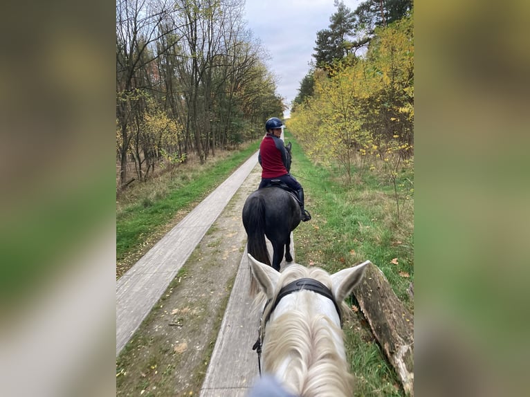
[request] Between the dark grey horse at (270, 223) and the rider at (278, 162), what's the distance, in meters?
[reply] 0.96 m
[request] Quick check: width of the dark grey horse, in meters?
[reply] 0.70 m
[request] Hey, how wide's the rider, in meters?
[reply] 0.38 m
